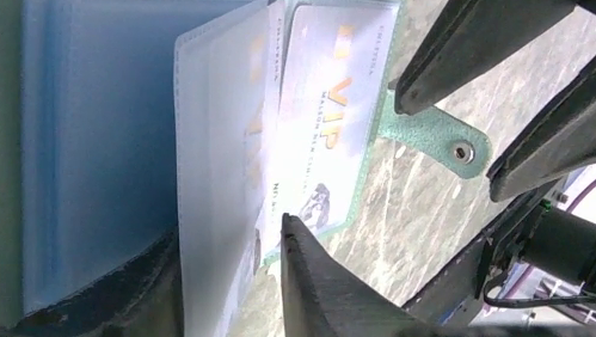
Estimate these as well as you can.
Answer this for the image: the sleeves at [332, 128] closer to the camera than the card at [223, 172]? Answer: No
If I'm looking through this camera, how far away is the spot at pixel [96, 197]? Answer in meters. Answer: About 0.110 m from the camera.
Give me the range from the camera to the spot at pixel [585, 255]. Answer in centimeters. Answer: 48.1 cm, roughly.
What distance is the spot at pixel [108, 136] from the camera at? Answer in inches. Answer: That's 4.2 in.
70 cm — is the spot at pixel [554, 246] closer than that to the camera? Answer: Yes
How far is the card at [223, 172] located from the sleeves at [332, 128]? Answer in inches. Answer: I'd say 3.1 in.
